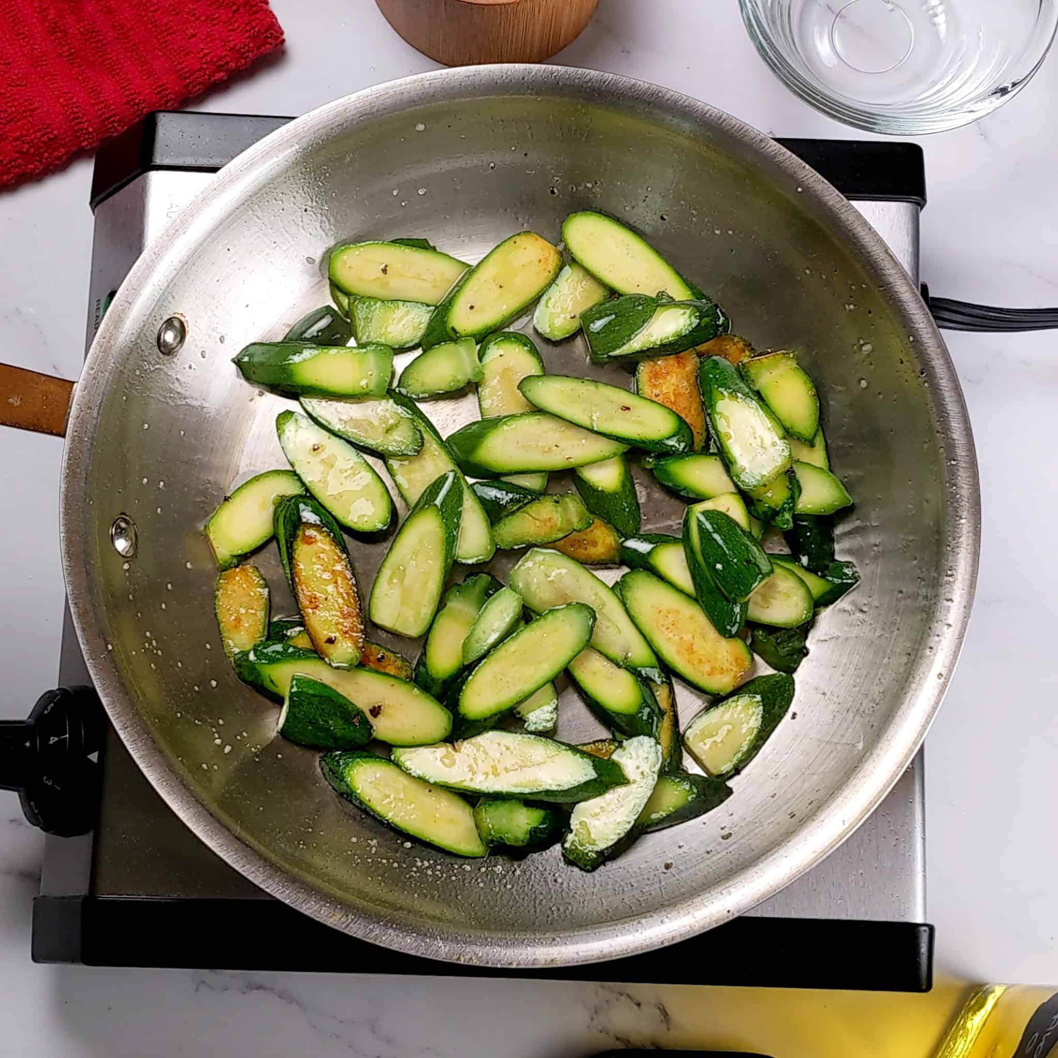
Tell me the distance between the sliced zucchini at pixel (513, 767) and the green zucchini skin at pixel (322, 717). I need it in mm. Answer: 62
For my lab report, what is the width of the green zucchini skin at pixel (322, 717) (mm)? Answer: 20
What's your best estimate of how long the sliced zucchini at pixel (513, 767) is (mm)? Answer: 73
Quick check: width of the sliced zucchini at pixel (513, 767) (mm)? Answer: 20
